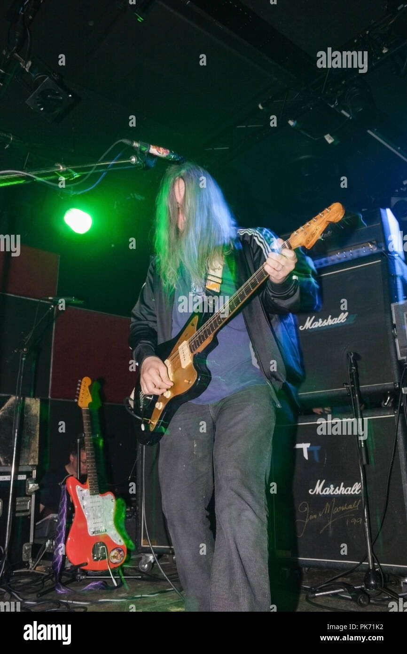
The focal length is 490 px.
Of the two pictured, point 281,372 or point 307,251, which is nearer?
point 281,372

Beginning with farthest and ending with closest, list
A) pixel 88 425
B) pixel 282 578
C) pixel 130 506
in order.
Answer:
1. pixel 130 506
2. pixel 88 425
3. pixel 282 578

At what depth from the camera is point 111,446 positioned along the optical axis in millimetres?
6672

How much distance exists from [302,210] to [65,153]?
3.15 metres

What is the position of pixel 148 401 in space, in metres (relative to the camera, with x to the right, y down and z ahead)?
(-0.28, 0.37, 2.48)

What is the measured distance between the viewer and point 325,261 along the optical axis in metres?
3.37

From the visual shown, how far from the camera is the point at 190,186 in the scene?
8.80 ft

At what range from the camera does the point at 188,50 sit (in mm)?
4914

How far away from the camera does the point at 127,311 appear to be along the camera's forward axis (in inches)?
308

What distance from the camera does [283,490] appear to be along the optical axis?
326 cm

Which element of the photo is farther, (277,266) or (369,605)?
(369,605)

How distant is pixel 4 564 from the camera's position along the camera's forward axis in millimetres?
3777

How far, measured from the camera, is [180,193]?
9.03 feet

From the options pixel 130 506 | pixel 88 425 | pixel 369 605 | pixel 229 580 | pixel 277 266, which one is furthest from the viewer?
pixel 130 506

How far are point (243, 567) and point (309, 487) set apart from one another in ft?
5.12

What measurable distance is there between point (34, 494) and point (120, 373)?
9.96 ft

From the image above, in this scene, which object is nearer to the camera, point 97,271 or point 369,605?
point 369,605

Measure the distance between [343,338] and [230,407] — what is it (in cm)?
141

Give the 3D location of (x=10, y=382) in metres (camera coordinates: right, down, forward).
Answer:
(-2.29, 0.66, 5.85)

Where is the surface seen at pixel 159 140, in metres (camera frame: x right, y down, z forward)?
(-0.58, -2.44, 6.47)

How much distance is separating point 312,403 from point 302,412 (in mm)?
257

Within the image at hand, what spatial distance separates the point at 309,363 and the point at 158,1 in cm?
346

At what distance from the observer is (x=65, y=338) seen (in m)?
6.82
